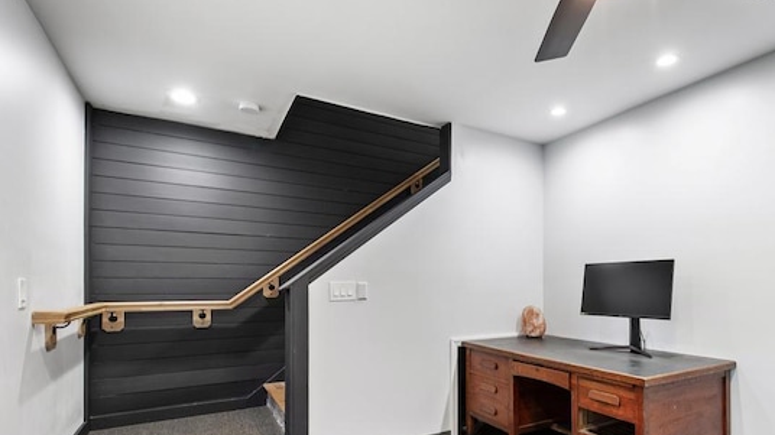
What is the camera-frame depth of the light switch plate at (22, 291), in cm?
190.1
